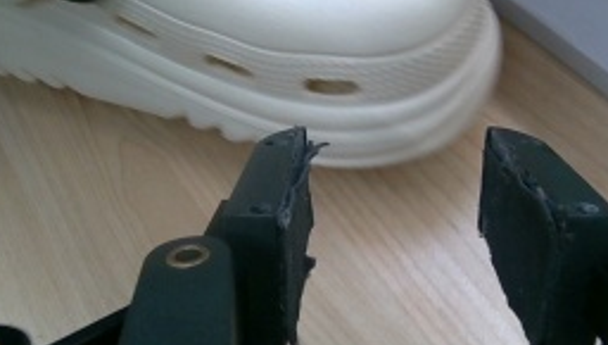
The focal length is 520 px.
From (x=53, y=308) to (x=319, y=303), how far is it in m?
0.104

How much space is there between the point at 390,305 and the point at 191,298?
13.1 cm

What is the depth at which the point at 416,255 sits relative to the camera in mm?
189

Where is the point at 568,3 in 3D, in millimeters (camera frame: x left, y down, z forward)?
(-119, -75, 216)

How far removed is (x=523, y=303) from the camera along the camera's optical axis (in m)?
0.084

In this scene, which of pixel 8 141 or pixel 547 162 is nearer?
pixel 547 162

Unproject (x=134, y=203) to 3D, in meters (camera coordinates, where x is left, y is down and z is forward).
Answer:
(0.071, 0.013, 0.227)

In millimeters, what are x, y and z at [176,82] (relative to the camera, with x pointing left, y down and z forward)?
(44, -32, 184)

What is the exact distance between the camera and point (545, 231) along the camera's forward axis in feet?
0.242

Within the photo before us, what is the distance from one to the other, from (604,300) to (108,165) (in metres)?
0.214

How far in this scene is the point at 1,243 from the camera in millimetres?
232

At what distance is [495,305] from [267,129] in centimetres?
10.0

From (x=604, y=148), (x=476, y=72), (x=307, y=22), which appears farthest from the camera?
(x=604, y=148)

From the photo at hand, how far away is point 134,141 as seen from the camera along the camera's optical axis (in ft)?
0.797

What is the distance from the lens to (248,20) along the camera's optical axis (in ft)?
0.498

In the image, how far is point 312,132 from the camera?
17.6 centimetres

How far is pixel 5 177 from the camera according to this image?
249 mm

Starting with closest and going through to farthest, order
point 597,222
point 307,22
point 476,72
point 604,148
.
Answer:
point 597,222 < point 307,22 < point 476,72 < point 604,148

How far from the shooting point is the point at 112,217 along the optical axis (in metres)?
0.226

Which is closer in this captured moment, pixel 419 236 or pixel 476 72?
pixel 476 72

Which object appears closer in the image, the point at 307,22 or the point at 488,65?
the point at 307,22

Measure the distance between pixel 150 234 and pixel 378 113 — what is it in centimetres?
11.0

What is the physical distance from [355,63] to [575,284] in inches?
3.81
